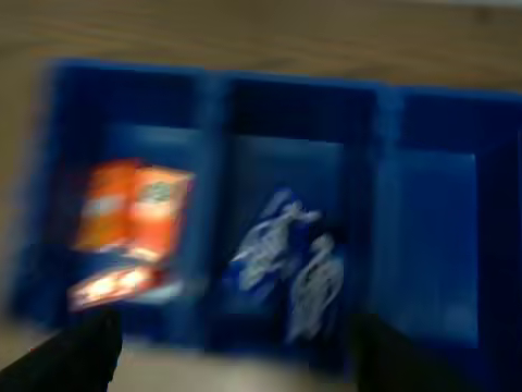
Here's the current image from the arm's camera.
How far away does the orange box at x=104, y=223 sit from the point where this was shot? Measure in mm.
239 millimetres

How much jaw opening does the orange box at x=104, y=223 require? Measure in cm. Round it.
3 centimetres

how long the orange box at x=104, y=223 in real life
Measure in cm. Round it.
6 centimetres

